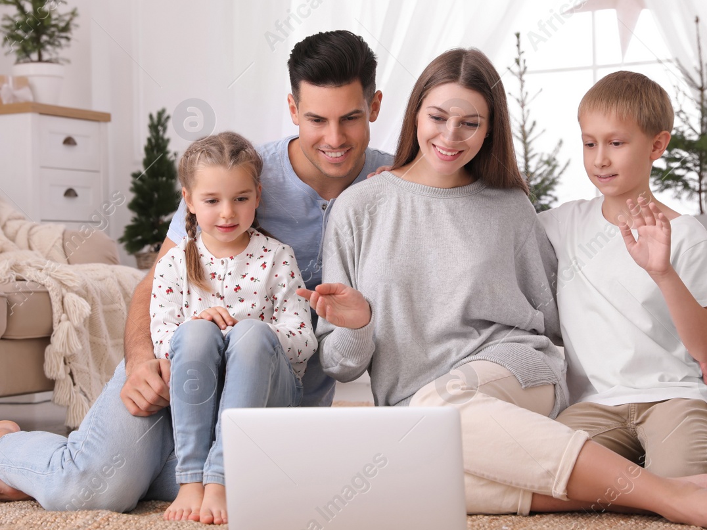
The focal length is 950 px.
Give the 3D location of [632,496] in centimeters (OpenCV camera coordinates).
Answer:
(37, 31, 128)

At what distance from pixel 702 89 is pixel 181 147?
2175 mm

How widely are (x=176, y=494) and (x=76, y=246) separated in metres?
1.52

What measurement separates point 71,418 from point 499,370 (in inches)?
56.6

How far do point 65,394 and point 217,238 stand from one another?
115cm

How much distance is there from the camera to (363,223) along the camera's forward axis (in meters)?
1.59

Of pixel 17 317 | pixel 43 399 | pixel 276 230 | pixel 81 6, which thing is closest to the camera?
pixel 276 230

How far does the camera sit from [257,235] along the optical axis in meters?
1.60

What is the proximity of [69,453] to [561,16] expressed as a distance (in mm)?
2678

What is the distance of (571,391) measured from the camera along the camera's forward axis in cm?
162

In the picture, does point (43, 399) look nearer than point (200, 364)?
No

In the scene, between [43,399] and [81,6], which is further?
[81,6]

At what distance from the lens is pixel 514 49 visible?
11.8 ft

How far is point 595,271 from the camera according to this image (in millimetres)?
1582

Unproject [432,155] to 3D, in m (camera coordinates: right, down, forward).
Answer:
(0.13, -0.18, 1.55)

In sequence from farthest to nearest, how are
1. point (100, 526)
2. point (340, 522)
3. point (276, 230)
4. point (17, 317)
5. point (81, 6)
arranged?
point (81, 6) > point (17, 317) > point (276, 230) > point (100, 526) > point (340, 522)

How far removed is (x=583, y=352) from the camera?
157cm

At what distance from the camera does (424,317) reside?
5.03 feet

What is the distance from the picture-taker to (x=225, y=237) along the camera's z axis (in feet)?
5.04

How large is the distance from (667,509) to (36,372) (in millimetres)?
1753

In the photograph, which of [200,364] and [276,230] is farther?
[276,230]

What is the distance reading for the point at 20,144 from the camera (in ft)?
11.9

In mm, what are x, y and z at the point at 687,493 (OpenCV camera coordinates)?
(436, 299, 1260)
